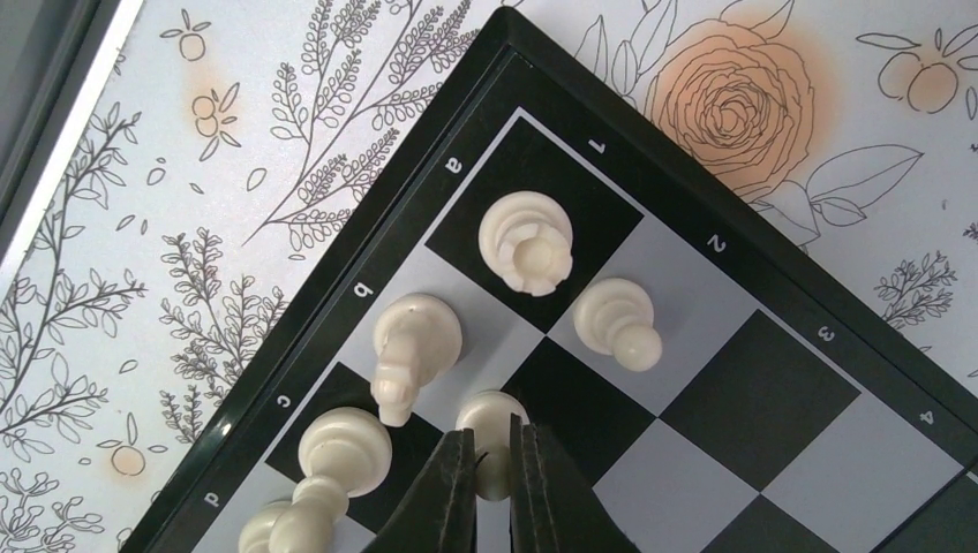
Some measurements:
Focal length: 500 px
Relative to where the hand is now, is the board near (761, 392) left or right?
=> right
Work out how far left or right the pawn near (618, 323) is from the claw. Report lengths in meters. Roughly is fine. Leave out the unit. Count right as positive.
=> 0.02
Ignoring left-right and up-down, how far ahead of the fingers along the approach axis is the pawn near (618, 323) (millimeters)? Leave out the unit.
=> 5
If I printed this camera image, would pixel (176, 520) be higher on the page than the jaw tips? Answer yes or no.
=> no
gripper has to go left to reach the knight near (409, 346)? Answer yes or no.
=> yes
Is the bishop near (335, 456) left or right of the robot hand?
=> left
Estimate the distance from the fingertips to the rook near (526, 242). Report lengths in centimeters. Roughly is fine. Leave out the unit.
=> 5
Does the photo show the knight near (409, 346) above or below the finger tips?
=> above
